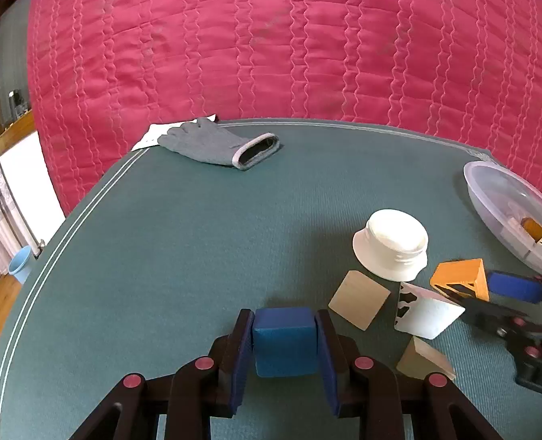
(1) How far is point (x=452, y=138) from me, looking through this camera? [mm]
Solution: 437 millimeters.
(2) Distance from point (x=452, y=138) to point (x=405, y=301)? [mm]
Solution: 522 millimeters.
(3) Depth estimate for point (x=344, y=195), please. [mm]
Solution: 243 millimeters.
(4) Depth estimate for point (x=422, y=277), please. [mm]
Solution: 159 millimeters.
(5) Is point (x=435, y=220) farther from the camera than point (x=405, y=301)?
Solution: Yes.
